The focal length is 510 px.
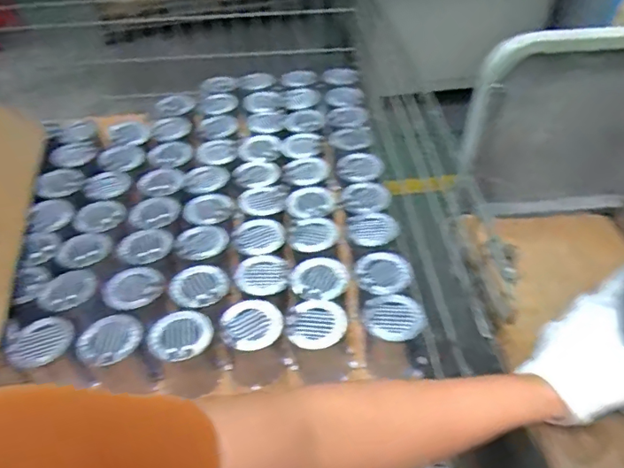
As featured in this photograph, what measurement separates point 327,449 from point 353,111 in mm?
925

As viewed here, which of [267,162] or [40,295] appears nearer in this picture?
[40,295]

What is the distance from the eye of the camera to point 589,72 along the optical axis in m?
0.552

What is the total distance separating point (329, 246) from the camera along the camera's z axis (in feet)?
2.891

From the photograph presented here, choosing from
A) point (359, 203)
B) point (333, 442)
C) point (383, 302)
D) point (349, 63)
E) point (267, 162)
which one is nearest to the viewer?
point (333, 442)

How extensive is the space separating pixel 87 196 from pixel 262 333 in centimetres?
49.1

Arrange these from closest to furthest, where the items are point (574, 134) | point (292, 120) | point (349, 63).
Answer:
point (574, 134) < point (292, 120) < point (349, 63)

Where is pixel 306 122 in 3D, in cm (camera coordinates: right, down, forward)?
(-1.2, -25.0, 114.5)

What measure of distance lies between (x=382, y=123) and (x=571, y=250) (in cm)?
52.2

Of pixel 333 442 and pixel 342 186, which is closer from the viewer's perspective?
pixel 333 442

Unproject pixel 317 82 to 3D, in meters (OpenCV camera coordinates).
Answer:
(0.014, -0.389, 1.312)

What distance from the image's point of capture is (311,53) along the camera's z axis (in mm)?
1366

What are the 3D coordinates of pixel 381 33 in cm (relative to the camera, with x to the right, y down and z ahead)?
(18.5, -53.9, 136.9)

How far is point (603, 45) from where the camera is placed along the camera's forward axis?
524 millimetres

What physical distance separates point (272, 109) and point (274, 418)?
3.159ft

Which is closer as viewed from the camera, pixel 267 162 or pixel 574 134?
pixel 574 134

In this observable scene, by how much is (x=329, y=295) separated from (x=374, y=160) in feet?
1.135

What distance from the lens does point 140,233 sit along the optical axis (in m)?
0.929

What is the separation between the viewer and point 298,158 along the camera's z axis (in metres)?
1.084

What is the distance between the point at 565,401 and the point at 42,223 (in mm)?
897

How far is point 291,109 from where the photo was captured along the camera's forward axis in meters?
1.217

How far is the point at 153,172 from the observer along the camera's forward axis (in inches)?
42.16

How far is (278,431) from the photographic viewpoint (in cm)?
34.8
